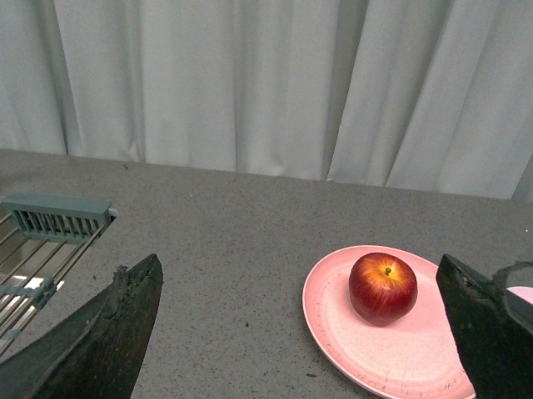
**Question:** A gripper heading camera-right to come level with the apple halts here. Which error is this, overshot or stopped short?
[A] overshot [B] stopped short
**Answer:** B

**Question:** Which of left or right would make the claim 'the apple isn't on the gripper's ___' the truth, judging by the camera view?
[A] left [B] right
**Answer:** A

